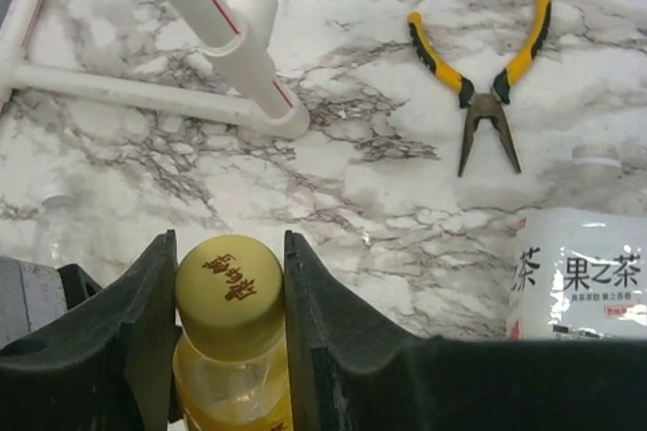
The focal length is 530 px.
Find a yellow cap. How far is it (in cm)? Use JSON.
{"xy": [231, 276], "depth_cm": 13.7}
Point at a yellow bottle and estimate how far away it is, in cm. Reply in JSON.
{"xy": [231, 367], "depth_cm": 15.5}
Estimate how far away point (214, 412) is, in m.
0.16
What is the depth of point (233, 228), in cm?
47.9
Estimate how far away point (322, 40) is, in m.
0.49
